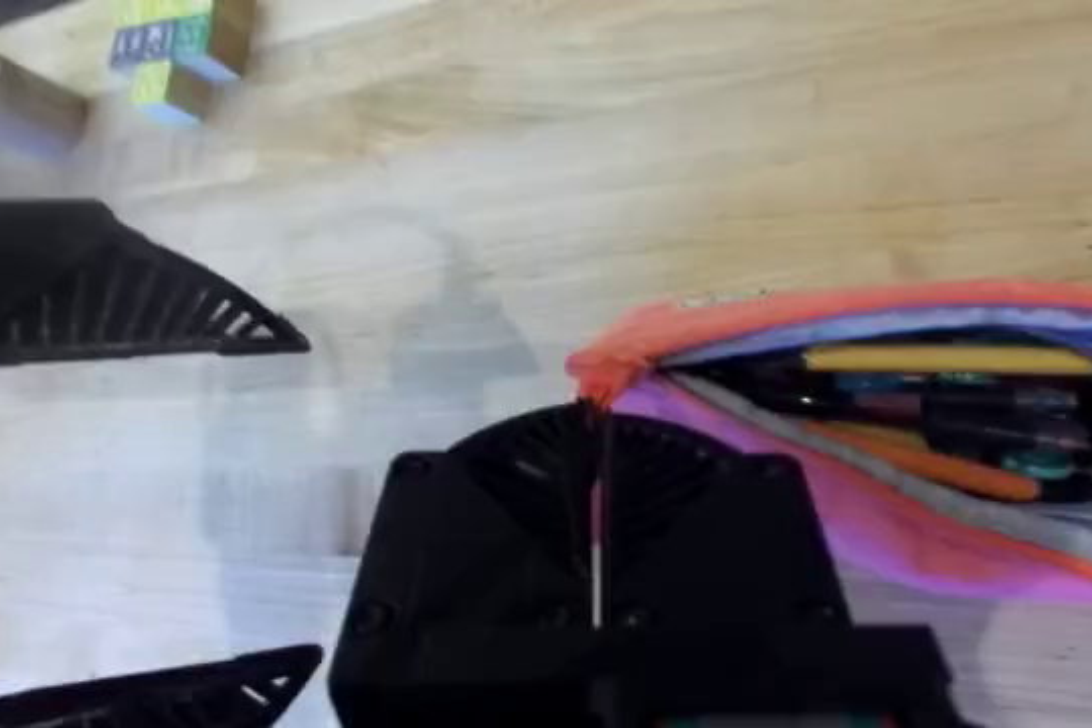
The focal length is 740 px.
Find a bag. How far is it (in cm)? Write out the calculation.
Position in the image: (951, 542)
Edge pixels: (893, 579), (902, 288)
Size in the image = sqrt((902 - 893)^2 + (579 - 288)^2) = 291 px
True size: about 9.1 cm
Depth = focal length * true size / size in the image = 740 * 9.1 / 291 = 23.1 cm
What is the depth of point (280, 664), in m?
0.22
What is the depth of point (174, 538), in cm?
43.0
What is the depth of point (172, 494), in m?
0.44
